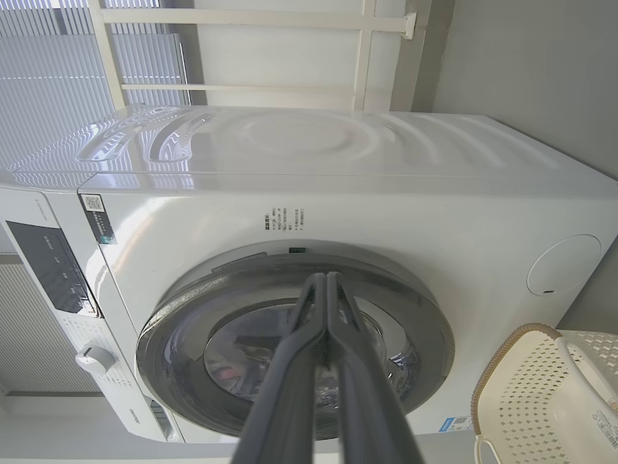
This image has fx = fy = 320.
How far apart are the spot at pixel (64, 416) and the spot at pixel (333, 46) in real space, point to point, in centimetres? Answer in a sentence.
The estimated distance from the spot at pixel (333, 46) to the spot at pixel (64, 416) is 210.1 centimetres.

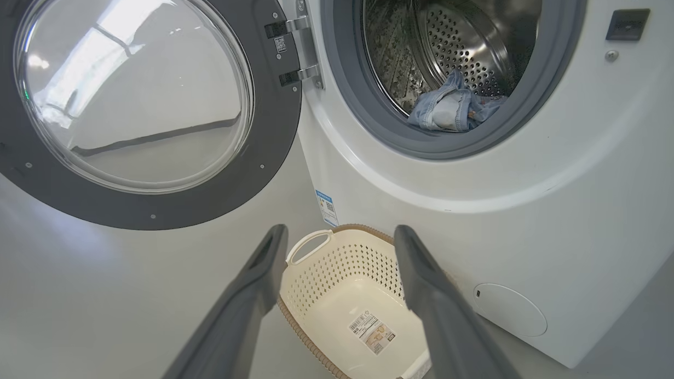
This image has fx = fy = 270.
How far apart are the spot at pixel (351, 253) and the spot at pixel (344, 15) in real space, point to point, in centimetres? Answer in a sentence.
The estimated distance from the spot at pixel (344, 15) to the spot at pixel (351, 253) is 42.9 centimetres.

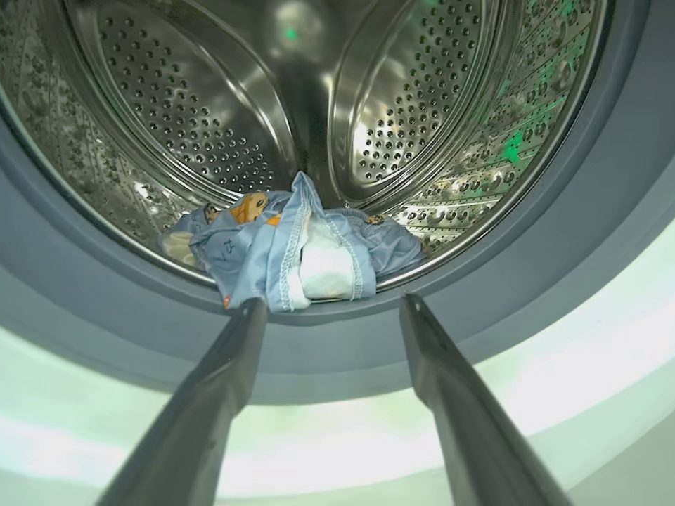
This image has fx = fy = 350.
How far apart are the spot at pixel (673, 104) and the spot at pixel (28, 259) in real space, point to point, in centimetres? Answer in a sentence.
The estimated distance from the spot at pixel (28, 259) to the spot at pixel (673, 104) is 26.2 centimetres.

